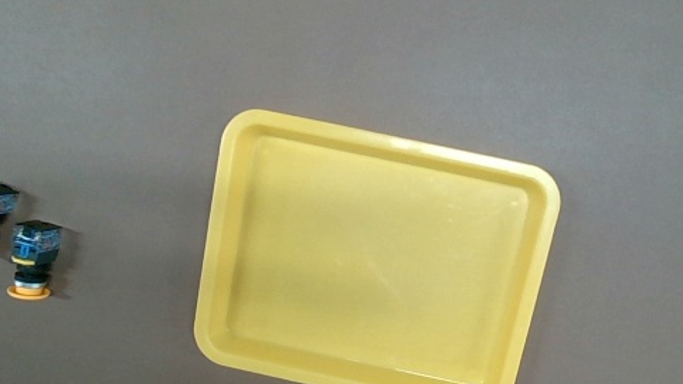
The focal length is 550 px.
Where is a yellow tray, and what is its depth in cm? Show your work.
Pixel: (373, 269)
Edge pixels: (208, 230), (534, 299)
Size in pixels = sqrt((534 - 208)^2 + (299 - 230)^2) = 333 px
Real size ≈ 33.1 cm
Depth = focal length * real size / size in pixels = 550 * 33.1 / 333 = 54.7 cm
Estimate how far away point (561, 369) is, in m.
0.57
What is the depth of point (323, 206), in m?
0.56
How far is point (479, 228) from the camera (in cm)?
55.6
